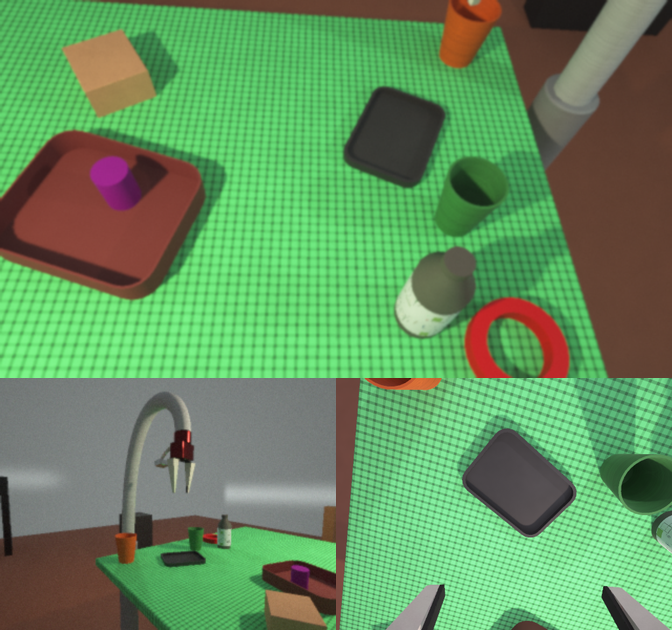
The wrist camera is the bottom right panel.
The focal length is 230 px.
Along the camera's viewing axis, the spot at (415,457) is 0.37 metres out.
Along the camera's viewing axis, the cup at (640,482) is 0.34 metres out.
The distance between the lens and the tray at (518,483) is 0.38 metres.
Of the spot at (364,577) and the spot at (591,415), the one sitting further away is the spot at (364,577).
